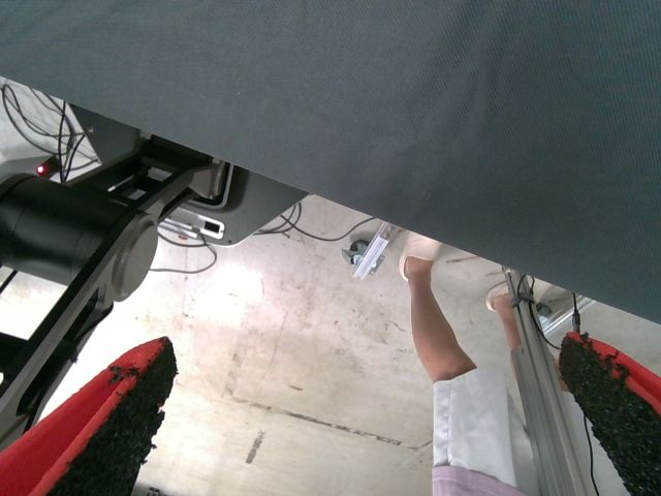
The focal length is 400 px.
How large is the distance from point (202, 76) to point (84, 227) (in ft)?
1.234

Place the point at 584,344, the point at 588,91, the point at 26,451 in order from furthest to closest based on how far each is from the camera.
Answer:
the point at 588,91, the point at 584,344, the point at 26,451

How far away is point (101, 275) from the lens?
456 millimetres

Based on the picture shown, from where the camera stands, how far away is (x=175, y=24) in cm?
17.6

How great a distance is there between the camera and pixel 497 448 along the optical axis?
2.507ft

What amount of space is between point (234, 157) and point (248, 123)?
2.2 cm

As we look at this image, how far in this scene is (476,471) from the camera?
2.428 feet

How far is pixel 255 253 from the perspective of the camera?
153.2 cm

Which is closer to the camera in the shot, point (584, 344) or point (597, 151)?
point (584, 344)

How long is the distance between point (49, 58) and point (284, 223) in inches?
48.53

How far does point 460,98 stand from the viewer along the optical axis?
18.1 cm

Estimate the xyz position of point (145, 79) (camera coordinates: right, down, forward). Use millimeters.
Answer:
(-91, -87, 194)

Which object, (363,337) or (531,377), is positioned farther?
(363,337)

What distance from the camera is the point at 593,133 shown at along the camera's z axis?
0.183 meters

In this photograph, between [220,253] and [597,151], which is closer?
[597,151]

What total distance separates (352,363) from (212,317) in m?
0.694

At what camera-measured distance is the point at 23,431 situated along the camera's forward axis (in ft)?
1.302

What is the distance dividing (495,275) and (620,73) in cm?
139.1

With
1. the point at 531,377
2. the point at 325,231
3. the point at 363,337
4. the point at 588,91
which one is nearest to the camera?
the point at 588,91

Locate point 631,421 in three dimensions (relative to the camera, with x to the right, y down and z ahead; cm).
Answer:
(5.5, 3.0, 7.2)

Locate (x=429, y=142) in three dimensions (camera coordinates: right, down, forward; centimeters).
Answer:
(4.9, -5.6, 19.7)

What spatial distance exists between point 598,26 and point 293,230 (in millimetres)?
1300

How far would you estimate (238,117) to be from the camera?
0.201 metres
